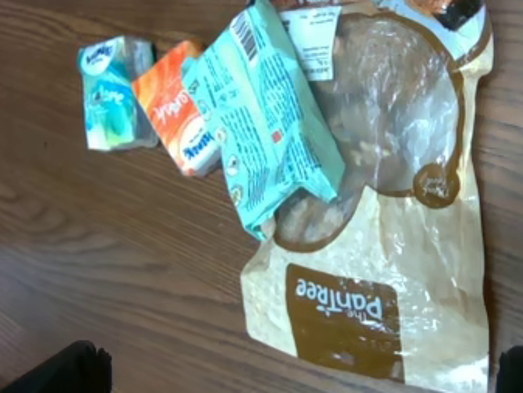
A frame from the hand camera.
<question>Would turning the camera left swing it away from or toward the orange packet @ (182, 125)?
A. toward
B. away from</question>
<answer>A</answer>
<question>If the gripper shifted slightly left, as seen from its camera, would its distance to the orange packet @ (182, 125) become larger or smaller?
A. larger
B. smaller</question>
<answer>B</answer>
